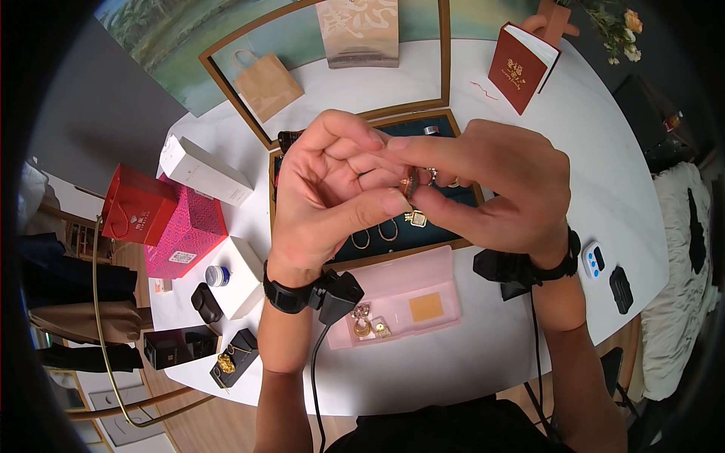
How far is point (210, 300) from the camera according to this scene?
0.371 m

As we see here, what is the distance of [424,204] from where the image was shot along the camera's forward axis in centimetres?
12.9

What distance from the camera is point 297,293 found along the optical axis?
0.207m

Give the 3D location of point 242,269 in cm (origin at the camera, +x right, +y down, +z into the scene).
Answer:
(-22.1, 6.0, 34.5)

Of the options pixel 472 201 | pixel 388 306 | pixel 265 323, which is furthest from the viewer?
pixel 388 306

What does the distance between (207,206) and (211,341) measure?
0.929 ft

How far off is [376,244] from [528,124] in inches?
15.53

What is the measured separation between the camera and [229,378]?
1.131ft

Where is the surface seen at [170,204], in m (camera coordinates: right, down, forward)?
(-0.417, -0.059, 0.337)

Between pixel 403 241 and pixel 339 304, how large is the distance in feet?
0.569

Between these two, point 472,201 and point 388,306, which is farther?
point 388,306

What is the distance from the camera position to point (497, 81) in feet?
1.254

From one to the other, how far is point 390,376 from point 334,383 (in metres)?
0.102

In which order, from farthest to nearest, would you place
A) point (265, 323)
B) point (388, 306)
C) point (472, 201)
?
point (388, 306) → point (265, 323) → point (472, 201)

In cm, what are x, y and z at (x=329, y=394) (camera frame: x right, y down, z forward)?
(-8.0, 29.1, 34.2)

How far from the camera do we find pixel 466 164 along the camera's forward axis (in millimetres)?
90

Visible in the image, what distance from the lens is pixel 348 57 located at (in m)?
0.430

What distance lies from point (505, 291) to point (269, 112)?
0.643 m

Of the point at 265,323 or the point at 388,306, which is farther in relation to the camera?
the point at 388,306

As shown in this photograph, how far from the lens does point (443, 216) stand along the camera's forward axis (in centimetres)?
13.0

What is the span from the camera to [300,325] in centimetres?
24.7

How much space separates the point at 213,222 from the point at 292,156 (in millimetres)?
364
